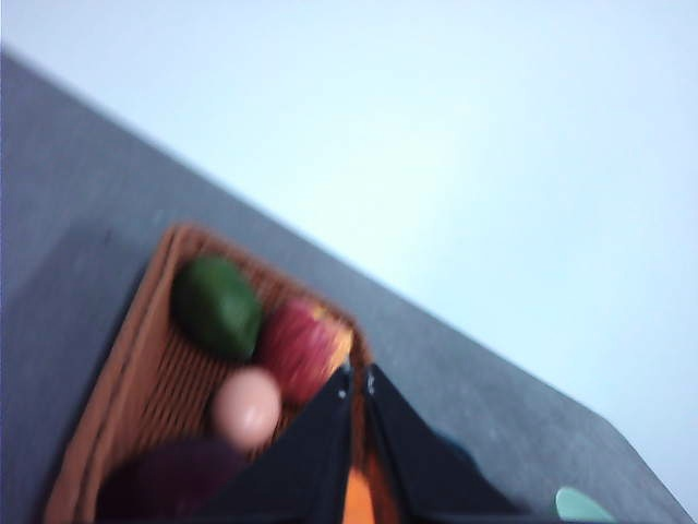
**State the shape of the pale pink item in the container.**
Rounded, egg-like oval

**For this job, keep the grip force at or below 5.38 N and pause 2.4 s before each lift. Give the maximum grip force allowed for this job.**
5.38 N

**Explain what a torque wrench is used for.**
A torque wrench is used to tighten a nut or bolt to a specific torque.

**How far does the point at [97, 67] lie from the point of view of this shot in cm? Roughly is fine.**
62 cm

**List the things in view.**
In view are a brown basket, a dark green rounded item, a red and yellow apple-like fruit, a pale pink egg-like item, a dark purple item, something orange, a light green object at the edge, and dark gripper fingers.

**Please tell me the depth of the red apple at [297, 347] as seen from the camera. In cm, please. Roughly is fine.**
36 cm

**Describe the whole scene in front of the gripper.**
A brown basket holding several colourful, rounded food-like items sits on a dark grey surface, with dark gripper fingers reaching in over it. The background is a plain, pale bluish-white, and part of a light green object shows at the lower right edge.

